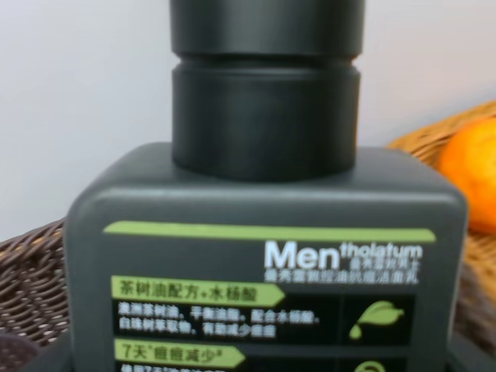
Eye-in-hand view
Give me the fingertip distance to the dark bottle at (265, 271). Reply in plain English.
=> Measured at the fingertips, my distance to the dark bottle at (265, 271) is 5.5 centimeters.
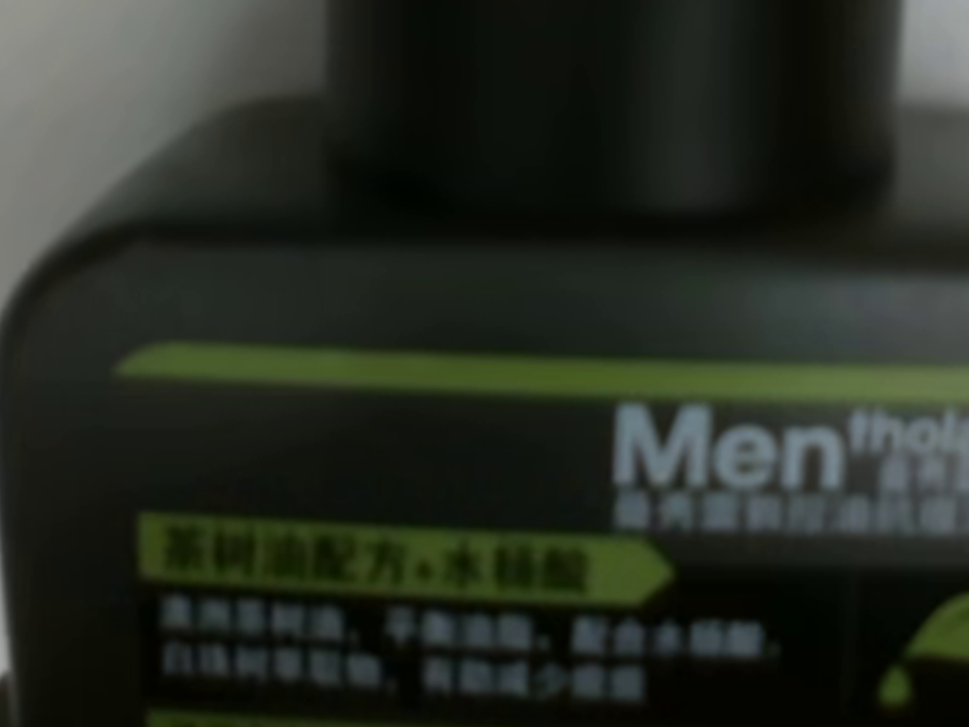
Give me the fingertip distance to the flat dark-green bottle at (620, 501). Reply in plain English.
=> Measured at the fingertips, my distance to the flat dark-green bottle at (620, 501) is 5.6 centimeters.
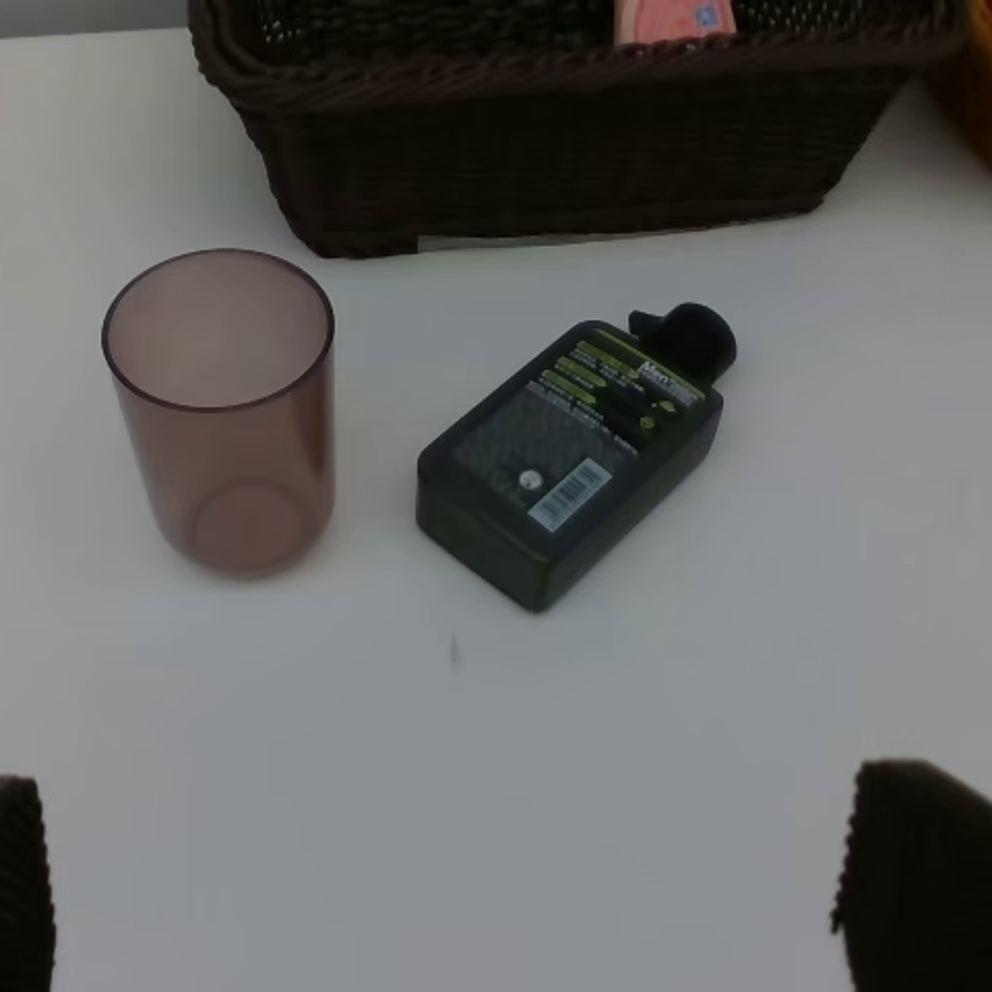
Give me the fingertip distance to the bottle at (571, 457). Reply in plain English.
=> Measured at the fingertips, my distance to the bottle at (571, 457) is 31.6 centimeters.
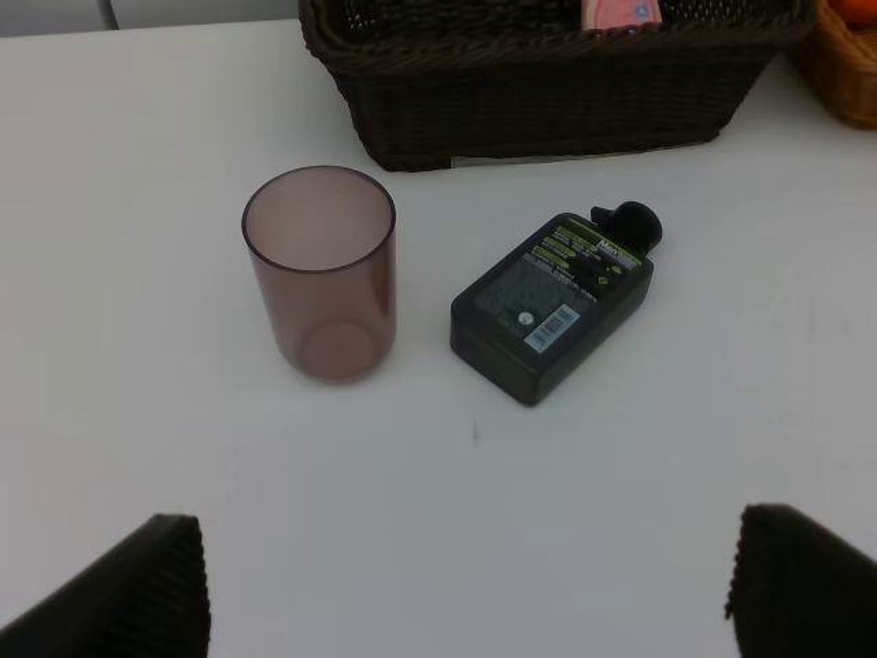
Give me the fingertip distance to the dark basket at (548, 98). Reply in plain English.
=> Measured at the fingertips, my distance to the dark basket at (548, 98) is 41.7 centimeters.
